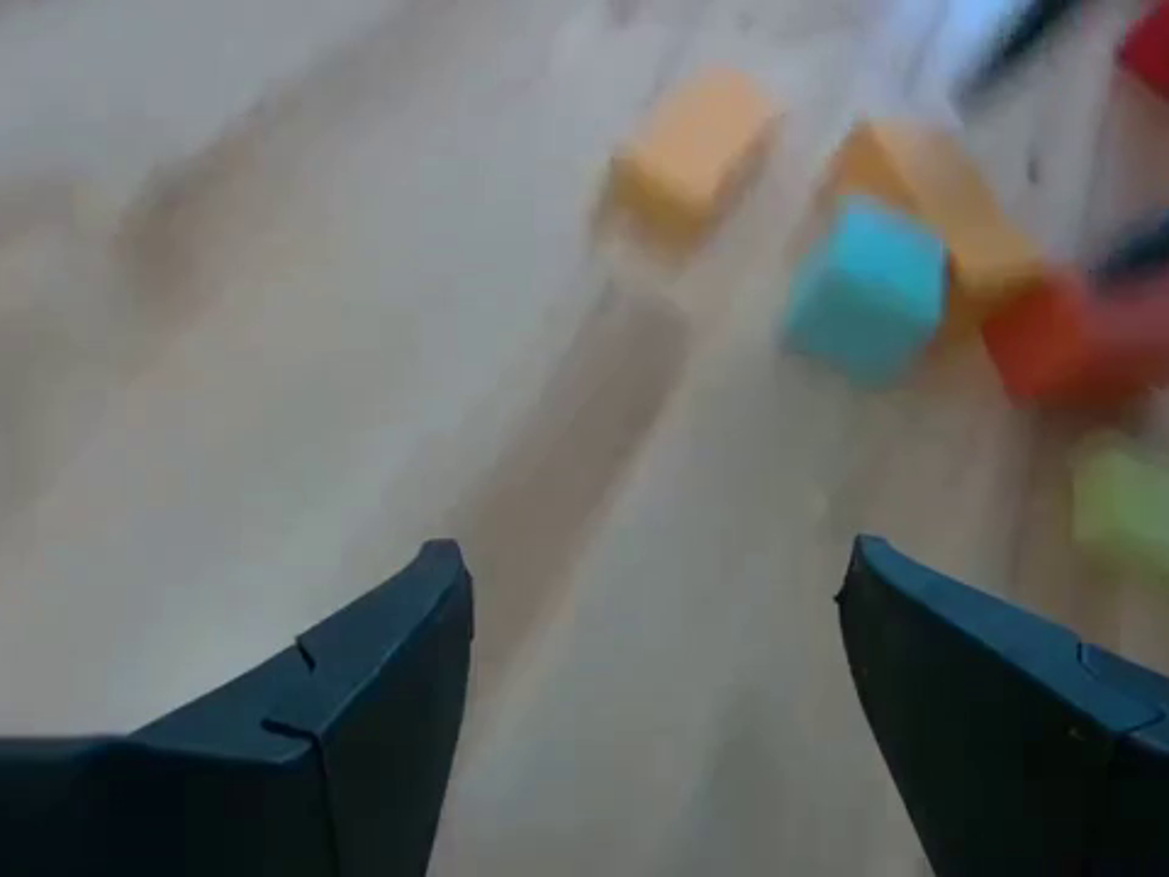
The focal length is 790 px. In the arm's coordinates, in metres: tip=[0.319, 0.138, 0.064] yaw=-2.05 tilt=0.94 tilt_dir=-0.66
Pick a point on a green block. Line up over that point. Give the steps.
Green block: pixel (1167, 522)
Spot straight below the gripper: (567, 692)
Error right in the image: about 0.155 m
Error up in the image: about 0.048 m
Image right, in the arm's axes = (cos(yaw), sin(yaw)) = (cos(-2.05), sin(-2.05)) = (-0.461, -0.887)
Image up, in the arm's axes = (-sin(yaw), cos(yaw)) = (0.887, -0.461)
Move = error right * image right + error up * image up = 0.155 * (-0.461, -0.887) + 0.048 * (0.887, -0.461) = (-0.029, -0.160) m
Target = tip + move = (0.319, 0.138) + (-0.029, -0.160) = (0.290, -0.022) m
Distance to move = sqrt((-0.029)^2 + (-0.160)^2) = 0.163 m
Lined up before moving (within 0.02 m)? 0.163 >= 0.02, so no
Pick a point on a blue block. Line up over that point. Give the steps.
Blue block: pixel (870, 288)
Spot straight below the gripper: (567, 692)
Error right in the image: about 0.068 m
Error up in the image: about 0.092 m
Image right, in the arm's axes = (cos(yaw), sin(yaw)) = (cos(-2.05), sin(-2.05)) = (-0.461, -0.887)
Image up, in the arm's axes = (-sin(yaw), cos(yaw)) = (0.887, -0.461)
Move = error right * image right + error up * image up = 0.068 * (-0.461, -0.887) + 0.092 * (0.887, -0.461) = (0.050, -0.103) m
Target = tip + move = (0.319, 0.138) + (0.050, -0.103) = (0.369, 0.035) m
Distance to move = sqrt(0.050^2 + (-0.103)^2) = 0.114 m
Lined up before moving (within 0.02 m)? 0.114 >= 0.02, so no
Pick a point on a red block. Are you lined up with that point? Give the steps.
Red block: pixel (1087, 352)
Spot straight below the gripper: (567, 692)
Error right in the image: about 0.139 m
Error up in the image: about 0.093 m
Image right, in the arm's axes = (cos(yaw), sin(yaw)) = (cos(-2.05), sin(-2.05)) = (-0.461, -0.887)
Image up, in the arm's axes = (-sin(yaw), cos(yaw)) = (0.887, -0.461)
Move = error right * image right + error up * image up = 0.139 * (-0.461, -0.887) + 0.093 * (0.887, -0.461) = (0.018, -0.166) m
Target = tip + move = (0.319, 0.138) + (0.018, -0.166) = (0.337, -0.028) m
Distance to move = sqrt(0.018^2 + (-0.166)^2) = 0.167 m
Lined up (within 0.02 m)? 0.167 >= 0.02, so no
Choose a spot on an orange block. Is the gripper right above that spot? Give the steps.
Orange block: pixel (685, 166)
Spot straight below the gripper: (567, 692)
Error right in the image: about 0.026 m
Error up in the image: about 0.134 m
Image right, in the arm's axes = (cos(yaw), sin(yaw)) = (cos(-2.05), sin(-2.05)) = (-0.461, -0.887)
Image up, in the arm's axes = (-sin(yaw), cos(yaw)) = (0.887, -0.461)
Move = error right * image right + error up * image up = 0.026 * (-0.461, -0.887) + 0.134 * (0.887, -0.461) = (0.107, -0.085) m
Target = tip + move = (0.319, 0.138) + (0.107, -0.085) = (0.426, 0.053) m
Distance to move = sqrt(0.107^2 + (-0.085)^2) = 0.137 m
Lined up (within 0.02 m)? 0.137 >= 0.02, so no
